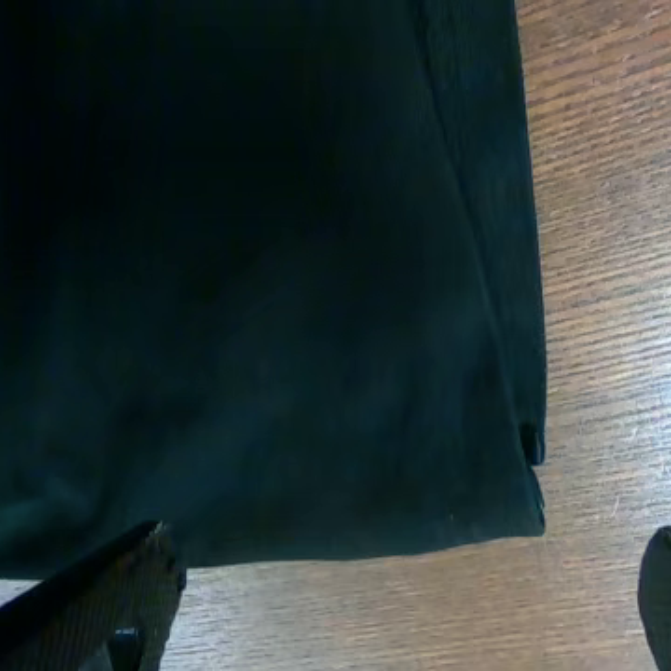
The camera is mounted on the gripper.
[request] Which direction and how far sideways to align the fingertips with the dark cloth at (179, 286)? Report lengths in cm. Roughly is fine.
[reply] The off-center distance of the dark cloth at (179, 286) from the gripper centerline is 6 cm to the left.
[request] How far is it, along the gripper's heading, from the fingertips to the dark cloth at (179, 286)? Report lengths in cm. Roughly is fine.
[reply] Counting only the direction the gripper points, the dark cloth at (179, 286) is ahead of the jaw tips by 8 cm.
